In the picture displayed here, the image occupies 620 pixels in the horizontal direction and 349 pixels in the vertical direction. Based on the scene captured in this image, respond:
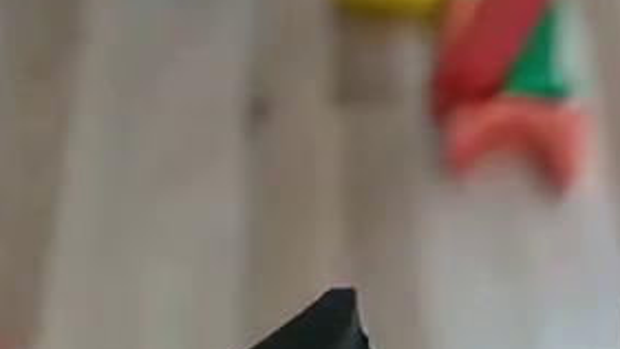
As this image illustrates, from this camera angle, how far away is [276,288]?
0.328m

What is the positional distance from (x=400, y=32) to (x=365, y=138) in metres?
0.065

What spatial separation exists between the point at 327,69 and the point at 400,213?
0.089 metres

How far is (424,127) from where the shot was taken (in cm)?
35.2

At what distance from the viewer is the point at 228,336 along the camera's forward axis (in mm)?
322

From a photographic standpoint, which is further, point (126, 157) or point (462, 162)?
point (126, 157)

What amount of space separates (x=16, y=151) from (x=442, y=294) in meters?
0.220

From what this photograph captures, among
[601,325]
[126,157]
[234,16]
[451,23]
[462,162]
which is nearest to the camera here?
[601,325]

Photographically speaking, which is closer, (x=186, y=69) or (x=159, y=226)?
(x=159, y=226)

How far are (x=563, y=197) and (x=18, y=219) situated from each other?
256 mm

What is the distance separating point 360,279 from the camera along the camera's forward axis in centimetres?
32.3

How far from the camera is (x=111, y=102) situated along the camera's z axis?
386 mm

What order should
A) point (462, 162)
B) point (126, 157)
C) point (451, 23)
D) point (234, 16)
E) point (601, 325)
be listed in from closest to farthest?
point (601, 325)
point (462, 162)
point (451, 23)
point (126, 157)
point (234, 16)

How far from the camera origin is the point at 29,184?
37.2cm

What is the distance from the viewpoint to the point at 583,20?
36.5cm

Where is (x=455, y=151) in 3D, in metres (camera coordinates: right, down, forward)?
(0.065, -0.010, 0.314)

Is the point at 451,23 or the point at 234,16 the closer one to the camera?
the point at 451,23

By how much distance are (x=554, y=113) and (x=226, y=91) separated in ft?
0.541

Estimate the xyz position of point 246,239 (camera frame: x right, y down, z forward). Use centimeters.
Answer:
(-2.8, 3.0, 34.1)

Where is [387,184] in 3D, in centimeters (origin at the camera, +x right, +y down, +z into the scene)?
(3.8, 0.5, 34.2)

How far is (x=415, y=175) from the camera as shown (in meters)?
0.341

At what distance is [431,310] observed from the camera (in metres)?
0.312

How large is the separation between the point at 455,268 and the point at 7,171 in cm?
22.2
